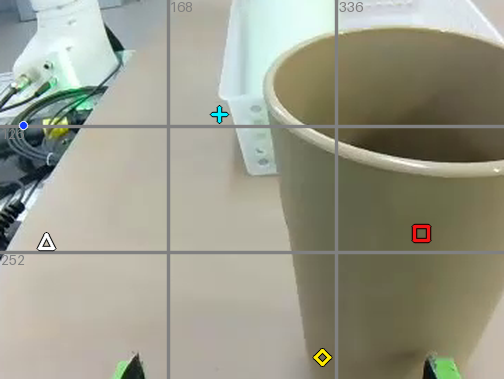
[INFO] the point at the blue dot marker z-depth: 70.4 cm
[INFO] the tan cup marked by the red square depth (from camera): 10.8 cm
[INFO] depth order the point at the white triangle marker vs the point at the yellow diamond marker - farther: the point at the white triangle marker
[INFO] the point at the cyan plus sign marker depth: 44.3 cm
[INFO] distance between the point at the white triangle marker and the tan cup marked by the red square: 29.1 cm
